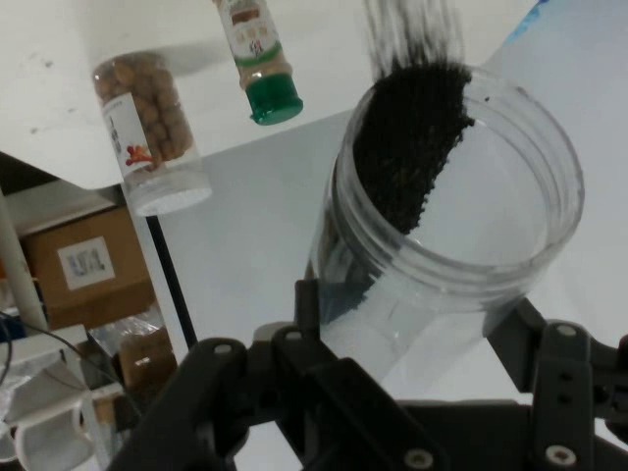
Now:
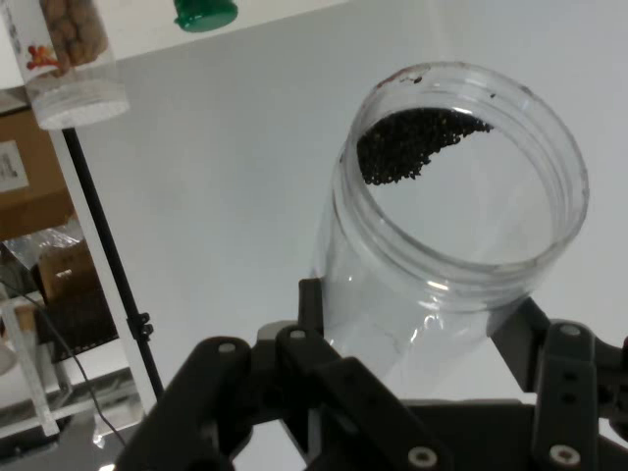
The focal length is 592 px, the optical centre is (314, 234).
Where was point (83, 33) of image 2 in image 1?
[173, 133]
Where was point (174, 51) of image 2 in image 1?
[245, 148]
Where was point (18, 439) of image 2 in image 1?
out of view
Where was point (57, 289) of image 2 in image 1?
[135, 378]
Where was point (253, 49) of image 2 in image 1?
[317, 142]
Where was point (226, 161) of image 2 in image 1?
[294, 245]
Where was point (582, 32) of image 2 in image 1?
out of view
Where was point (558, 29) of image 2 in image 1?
[613, 105]
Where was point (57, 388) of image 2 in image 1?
out of view
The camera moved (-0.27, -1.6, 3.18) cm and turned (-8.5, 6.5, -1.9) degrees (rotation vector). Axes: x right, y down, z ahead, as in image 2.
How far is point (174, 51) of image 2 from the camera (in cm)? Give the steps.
In image 1: (245, 148)
Lens distortion: small
Without the rotation = (245, 148) rotated by (8.5, -6.5, 1.9) degrees = (177, 49)
Shift in x = 177 - 174 = 3 px, too small to triangulate
Depth ≈ 101.0 cm
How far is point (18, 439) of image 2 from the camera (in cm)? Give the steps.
In image 1: out of view, so can't triangulate
Depth ≈ 330.6 cm
